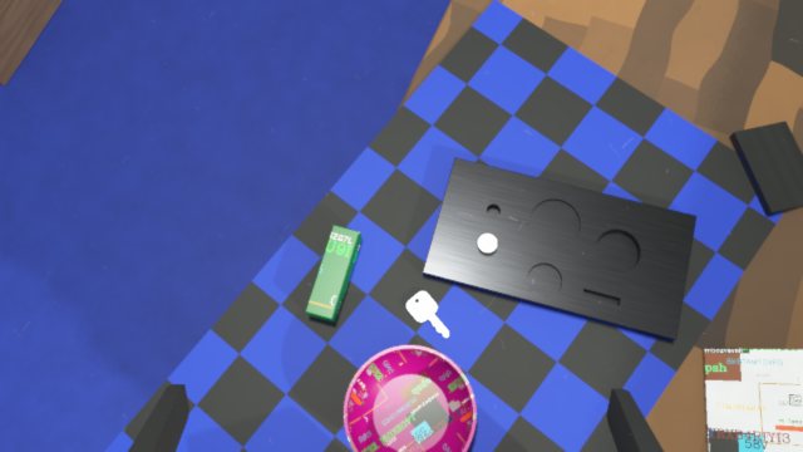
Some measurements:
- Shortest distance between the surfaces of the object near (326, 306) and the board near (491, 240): 5.8 centimetres
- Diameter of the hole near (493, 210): 1.2 centimetres
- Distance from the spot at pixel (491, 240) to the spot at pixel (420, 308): 7.9 centimetres
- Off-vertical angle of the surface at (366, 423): 46 degrees
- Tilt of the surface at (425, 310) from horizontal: 1 degree
